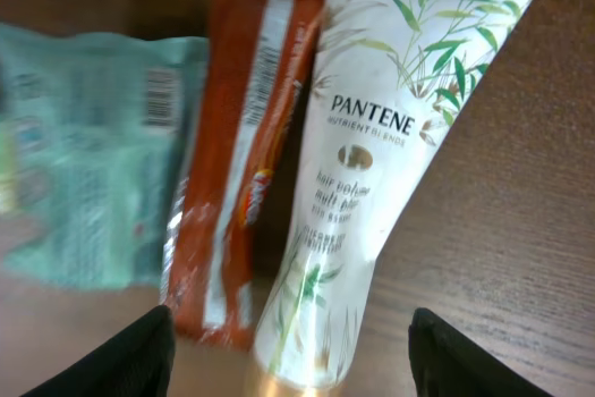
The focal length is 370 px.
1. Tell the distance of the fingers tips to the snack packet located at x=264, y=20.
[1] 11cm [2] 5cm [3] 1cm [4] 3cm
1
2. Tell the distance of the fingers tips to the small teal pack located at x=101, y=90.
[1] 23cm [2] 11cm
2
